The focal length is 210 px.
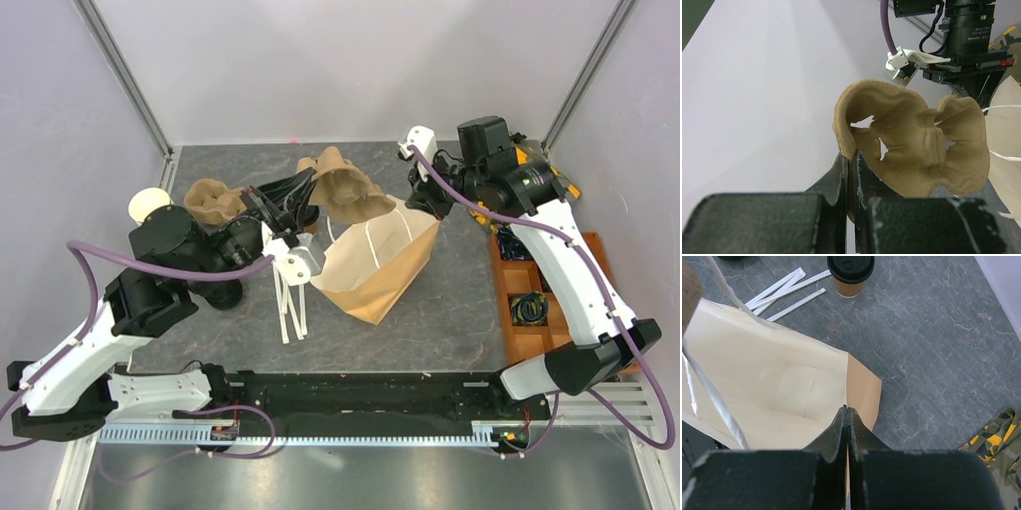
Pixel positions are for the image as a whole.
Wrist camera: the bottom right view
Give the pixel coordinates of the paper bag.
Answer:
[778, 378]

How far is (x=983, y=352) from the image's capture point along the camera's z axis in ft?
1.615

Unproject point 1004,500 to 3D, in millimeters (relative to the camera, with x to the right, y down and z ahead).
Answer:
(323, 245, 431)

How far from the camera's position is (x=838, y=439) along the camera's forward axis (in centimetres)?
8.8

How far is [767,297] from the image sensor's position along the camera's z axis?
457 mm

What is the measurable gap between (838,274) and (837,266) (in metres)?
0.012

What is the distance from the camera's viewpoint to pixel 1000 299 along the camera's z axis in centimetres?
50.6

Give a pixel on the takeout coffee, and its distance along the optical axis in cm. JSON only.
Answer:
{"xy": [850, 274], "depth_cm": 37.1}

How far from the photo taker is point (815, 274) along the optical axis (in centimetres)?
47.1

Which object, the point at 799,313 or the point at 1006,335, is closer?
the point at 799,313

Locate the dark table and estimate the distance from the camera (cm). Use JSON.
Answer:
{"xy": [937, 335], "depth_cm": 48.6}

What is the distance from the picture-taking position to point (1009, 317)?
0.505m

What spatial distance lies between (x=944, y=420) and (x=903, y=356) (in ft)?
0.570

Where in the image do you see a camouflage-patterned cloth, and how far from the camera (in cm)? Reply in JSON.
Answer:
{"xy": [999, 436], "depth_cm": 46.5}

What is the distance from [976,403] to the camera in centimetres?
48.1

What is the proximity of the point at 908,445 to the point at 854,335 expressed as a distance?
27.6cm

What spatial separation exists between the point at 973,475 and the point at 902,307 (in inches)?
19.76

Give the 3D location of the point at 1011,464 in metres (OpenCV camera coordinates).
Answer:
(0.345, 0.174, 0.440)

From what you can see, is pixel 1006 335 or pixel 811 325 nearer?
pixel 811 325

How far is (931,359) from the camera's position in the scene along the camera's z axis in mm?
479

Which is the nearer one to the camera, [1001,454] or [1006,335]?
[1001,454]
